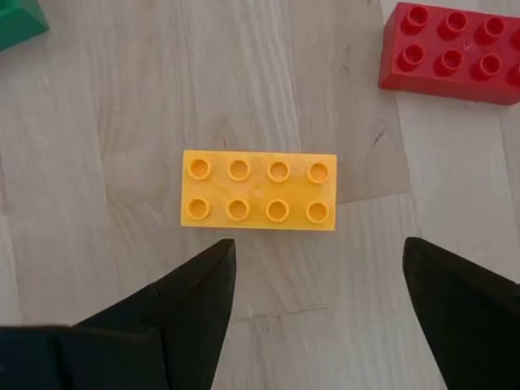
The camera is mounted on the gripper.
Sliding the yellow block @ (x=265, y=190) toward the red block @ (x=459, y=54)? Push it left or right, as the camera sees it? right
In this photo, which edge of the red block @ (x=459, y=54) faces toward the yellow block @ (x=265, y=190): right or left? left
